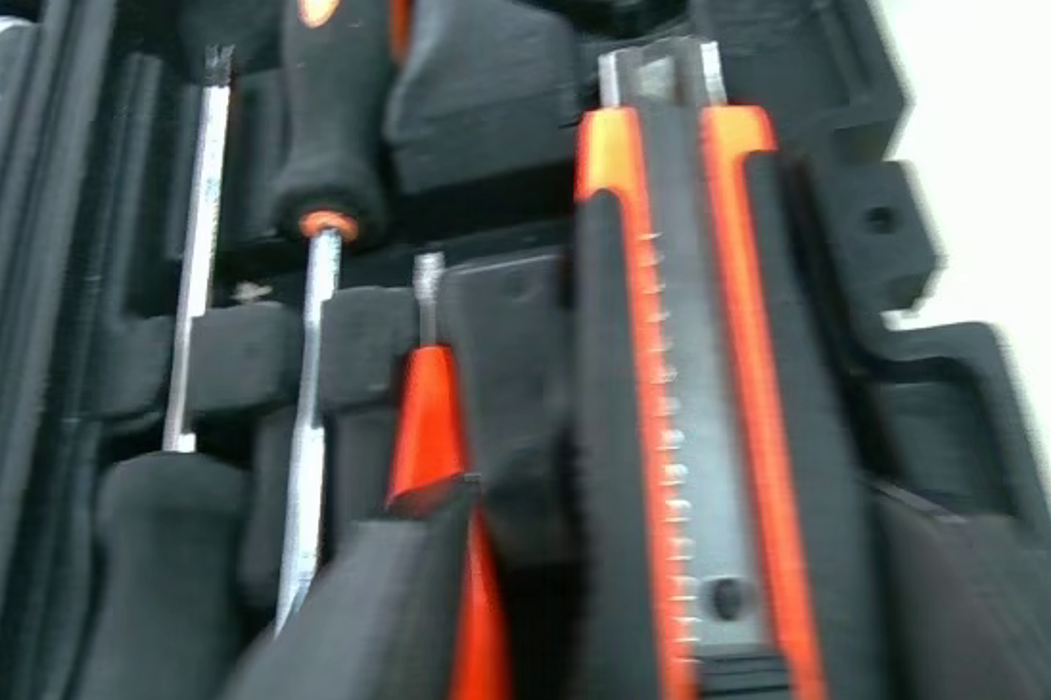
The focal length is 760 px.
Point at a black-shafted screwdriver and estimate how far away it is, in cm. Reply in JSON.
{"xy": [167, 631], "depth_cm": 10.7}
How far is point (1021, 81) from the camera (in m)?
0.144
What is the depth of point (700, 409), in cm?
10.8
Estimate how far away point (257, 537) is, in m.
0.113
